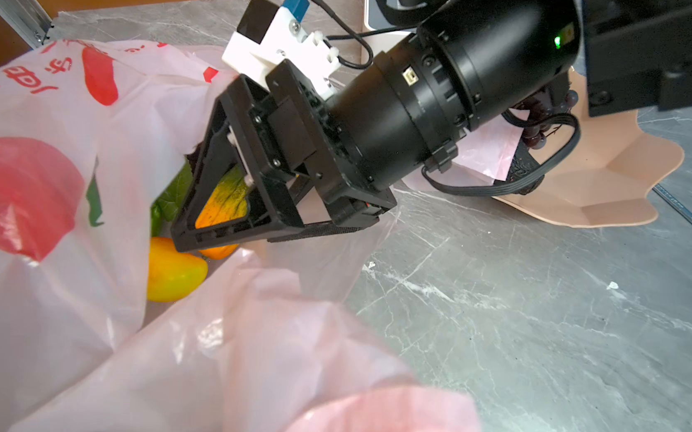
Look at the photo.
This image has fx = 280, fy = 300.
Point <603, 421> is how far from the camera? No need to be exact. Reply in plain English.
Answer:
It's roughly 24 centimeters from the lens.
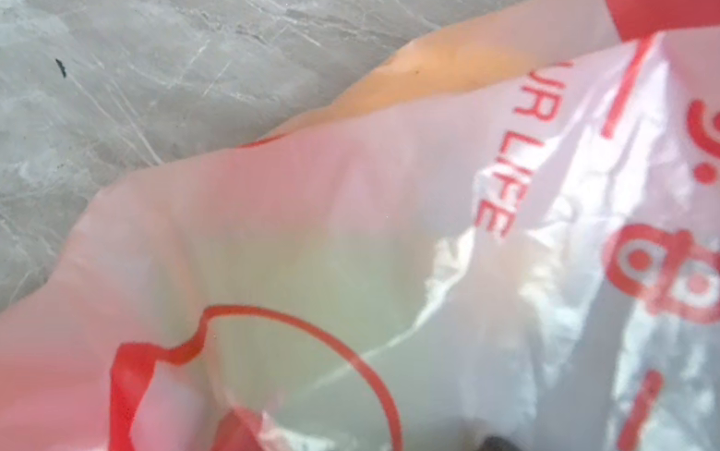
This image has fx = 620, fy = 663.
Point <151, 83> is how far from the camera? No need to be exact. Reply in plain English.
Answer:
It's roughly 24 centimeters from the lens.
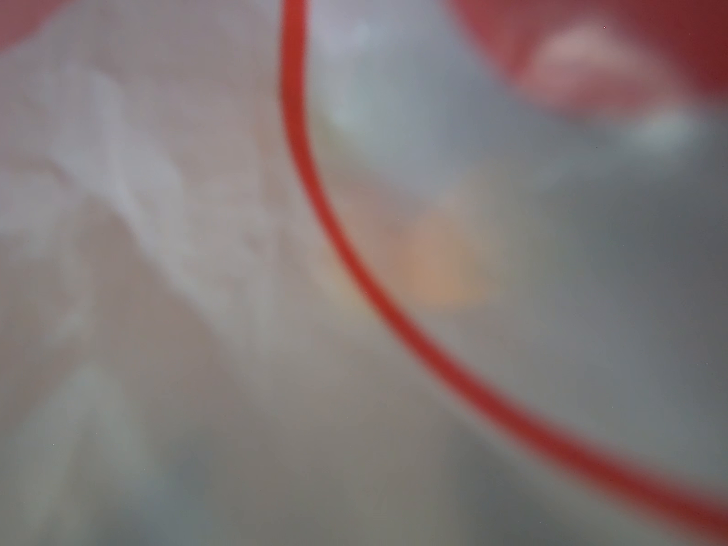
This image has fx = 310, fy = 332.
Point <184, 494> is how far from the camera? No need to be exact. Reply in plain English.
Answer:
It's roughly 8 centimeters from the lens.
